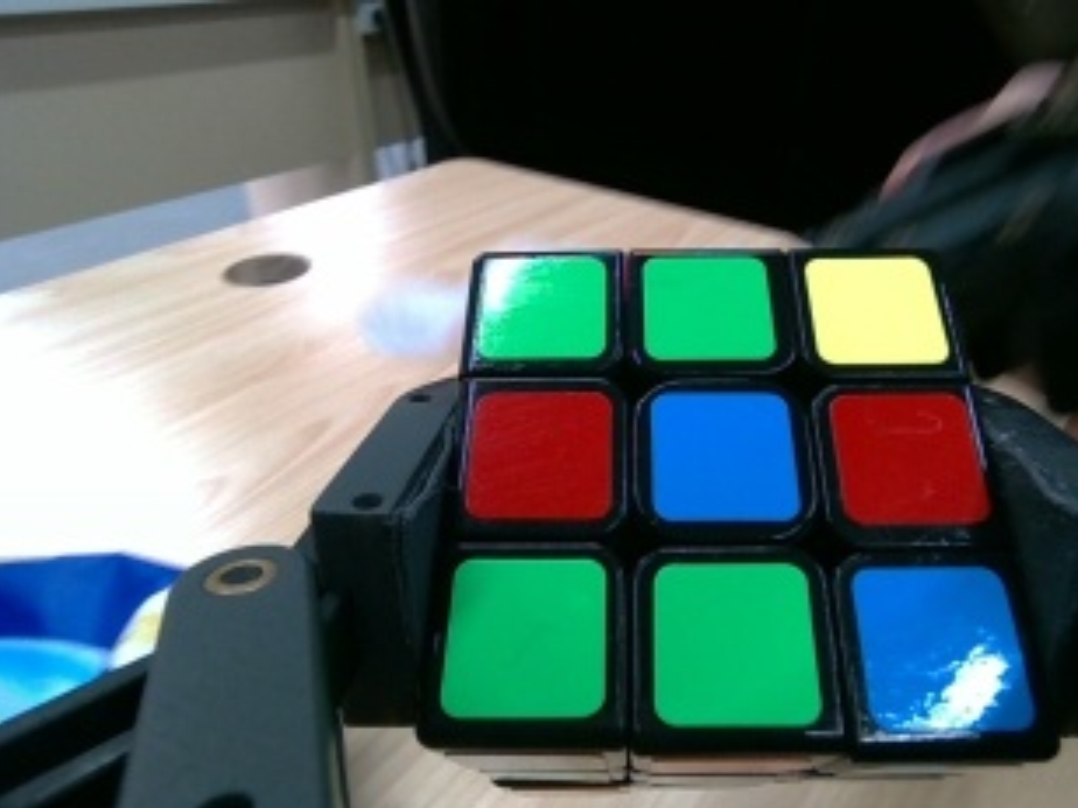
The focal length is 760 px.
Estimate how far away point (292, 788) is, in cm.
4.7
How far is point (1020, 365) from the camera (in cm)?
14.2
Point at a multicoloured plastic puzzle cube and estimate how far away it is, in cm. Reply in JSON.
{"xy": [719, 501], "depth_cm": 8.2}
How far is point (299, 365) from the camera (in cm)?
36.2
